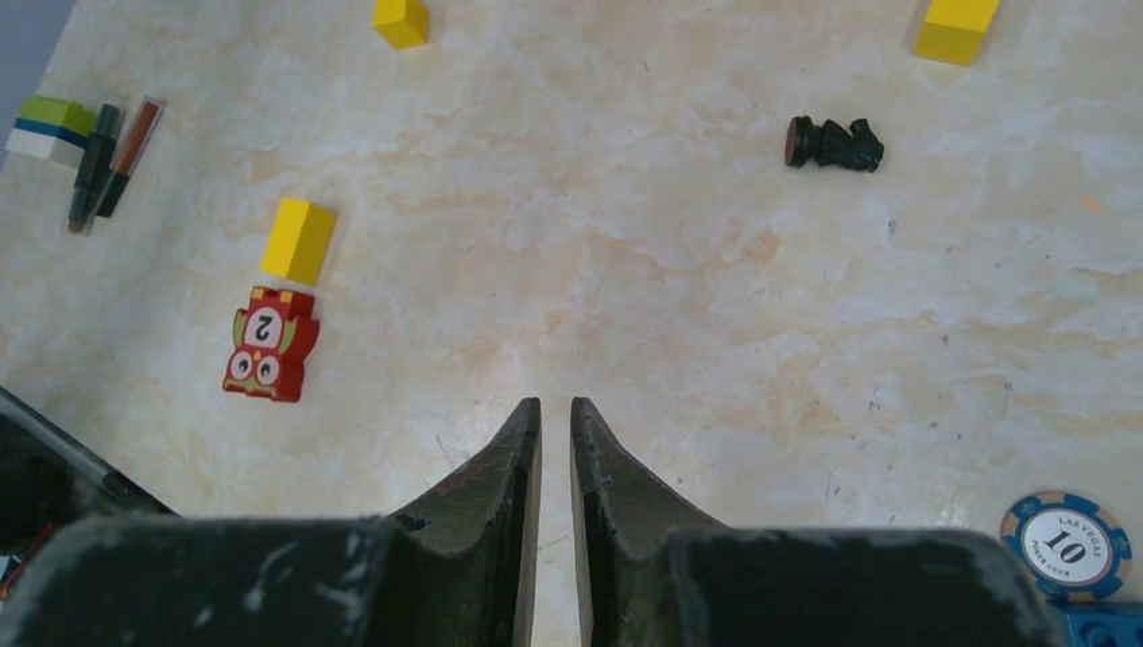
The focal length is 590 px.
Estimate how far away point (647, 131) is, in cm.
31.9
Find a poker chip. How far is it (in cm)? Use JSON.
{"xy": [1061, 533], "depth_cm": 22.3}
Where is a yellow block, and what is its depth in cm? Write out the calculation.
Position in the image: (303, 225)
Edge pixels: (287, 277), (310, 204)
Size in the image = sqrt((310 - 287)**2 + (277 - 204)**2) = 77 px
Physical size ~ 4.8 cm
Depth = focal length * physical size / size in the image = 590 * 4.8 / 77 = 36.8 cm
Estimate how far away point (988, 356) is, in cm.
24.5
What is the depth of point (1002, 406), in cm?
24.0
